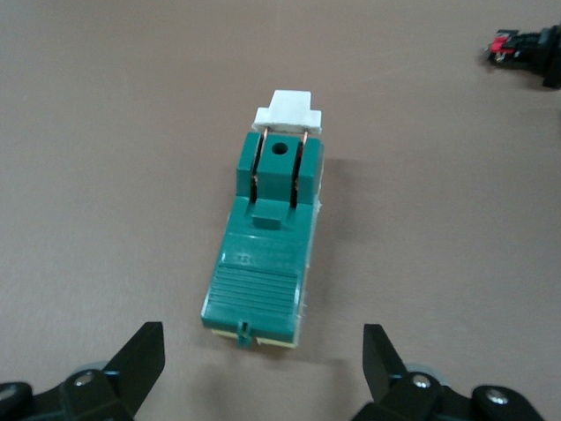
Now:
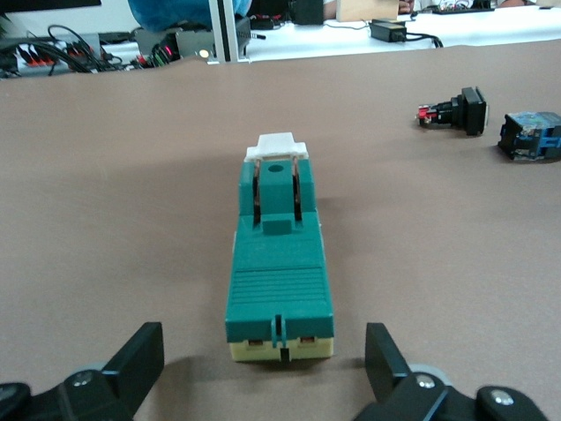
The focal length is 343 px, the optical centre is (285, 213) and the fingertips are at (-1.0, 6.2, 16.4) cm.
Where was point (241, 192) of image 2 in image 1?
[238, 176]
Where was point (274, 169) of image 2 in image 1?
[278, 149]
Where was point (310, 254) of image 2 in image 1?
[291, 259]
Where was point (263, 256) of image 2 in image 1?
[246, 252]
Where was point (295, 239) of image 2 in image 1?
[282, 238]
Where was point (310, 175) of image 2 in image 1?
[314, 166]
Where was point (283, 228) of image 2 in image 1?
[272, 224]
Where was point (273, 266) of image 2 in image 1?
[253, 266]
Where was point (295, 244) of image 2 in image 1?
[280, 245]
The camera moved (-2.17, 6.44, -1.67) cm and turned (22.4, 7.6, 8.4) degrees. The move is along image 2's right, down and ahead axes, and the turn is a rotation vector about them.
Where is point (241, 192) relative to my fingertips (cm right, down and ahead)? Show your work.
In image 1: (238, 176)
Lens distortion: small
With the camera's turn undone = (238, 176) rotated by (-22.4, -7.6, -8.4) degrees = (192, 325)
Disparity in y = 325 - 192 = 133 px
Pixels from centre = 325 - 213 = 112 px
Depth = (focal length × move down - pixels from centre × move ahead) / disparity = (343 × 6.44 - 112 × (-1.67)) / 133 = (2208.92 - (-187.04)) / 133 = 2395.96 / 133 = 18.0 cm
Right of the camera = (x - centre x) × depth / focal length = (241 - 285) × 18.0 / 343 = -2.3 cm
Down from the camera = (y - centre y) × depth / focal length = (192 - 213) × 18.0 / 343 = -1.1 cm
From the fingertips = (right, down, depth) - fingertips = (-2.3, -1.1, 18.0) - (-1.0, 6.2, 16.4) = (-1.3, -7.3, 1.6) cm
Between the fingers? no
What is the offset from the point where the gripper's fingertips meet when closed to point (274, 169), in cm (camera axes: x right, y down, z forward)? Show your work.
In image 1: (278, 149)
Lens distortion: small
With the camera's turn undone = (278, 149) rotated by (-22.4, -7.6, -8.4) degrees = (232, 290)
Disparity in y = 290 - 169 = 121 px
Pixels from centre = 290 - 213 = 77 px
Depth = (focal length × move down - pixels from centre × move ahead) / disparity = (343 × 6.44 - 77 × (-1.67)) / 121 = (2208.92 - (-128.59)) / 121 = 2337.51 / 121 = 19.3 cm
Right of the camera = (x - centre x) × depth / focal length = (274 - 285) × 19.3 / 343 = -0.6 cm
Down from the camera = (y - centre y) × depth / focal length = (169 - 213) × 19.3 / 343 = -2.5 cm
From the fingertips = (right, down, depth) - fingertips = (-0.6, -2.5, 19.3) - (-1.0, 6.2, 16.4) = (0.4, -8.7, 2.9) cm
Between the fingers? no
